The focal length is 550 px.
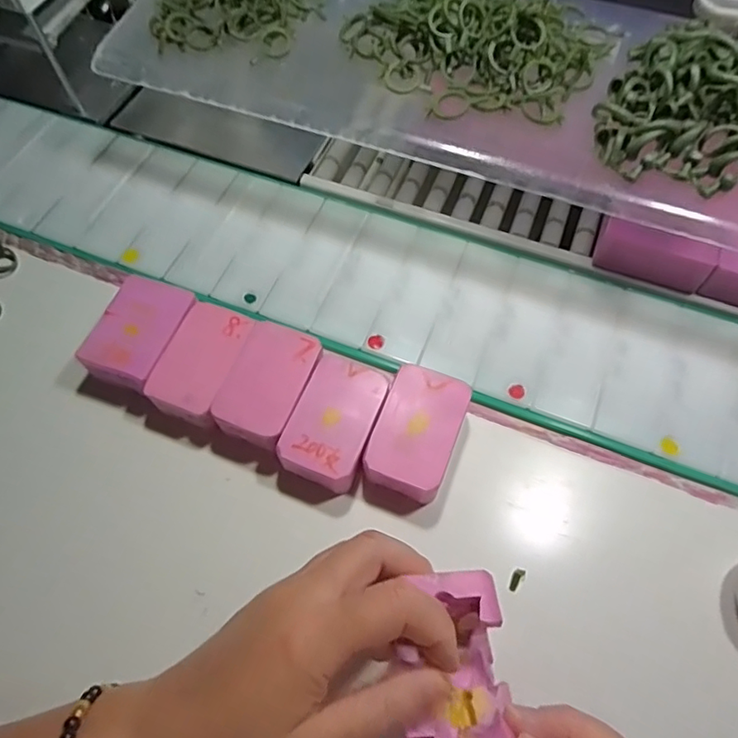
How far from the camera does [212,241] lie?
1.325 ft

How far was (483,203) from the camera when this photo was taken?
1.426 feet

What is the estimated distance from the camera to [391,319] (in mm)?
374

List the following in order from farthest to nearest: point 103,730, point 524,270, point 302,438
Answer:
point 524,270
point 302,438
point 103,730

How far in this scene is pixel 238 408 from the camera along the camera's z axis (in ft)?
1.058

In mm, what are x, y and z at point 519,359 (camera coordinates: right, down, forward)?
(98, -6, 361)

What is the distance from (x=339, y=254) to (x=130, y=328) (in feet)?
0.490

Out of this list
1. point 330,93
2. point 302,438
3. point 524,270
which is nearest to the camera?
point 302,438

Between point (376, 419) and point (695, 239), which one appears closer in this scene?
point (376, 419)

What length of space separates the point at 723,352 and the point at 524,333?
0.414ft

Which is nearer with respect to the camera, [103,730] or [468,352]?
[103,730]

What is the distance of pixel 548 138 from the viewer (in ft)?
1.059

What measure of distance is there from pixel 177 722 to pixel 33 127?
0.470m

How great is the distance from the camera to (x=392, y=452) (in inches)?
12.25

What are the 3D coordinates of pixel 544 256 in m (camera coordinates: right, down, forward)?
(0.128, -0.081, 0.401)

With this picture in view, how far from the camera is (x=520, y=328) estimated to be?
0.372 metres

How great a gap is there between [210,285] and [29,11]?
0.241 meters

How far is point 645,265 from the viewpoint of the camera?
1.255ft

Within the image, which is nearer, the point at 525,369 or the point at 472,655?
the point at 472,655

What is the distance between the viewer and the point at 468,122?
0.329 metres

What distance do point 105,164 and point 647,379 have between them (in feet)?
1.416

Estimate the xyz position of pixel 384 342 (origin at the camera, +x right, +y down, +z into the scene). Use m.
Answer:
(0.010, -0.018, 0.367)

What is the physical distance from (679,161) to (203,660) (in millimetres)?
345
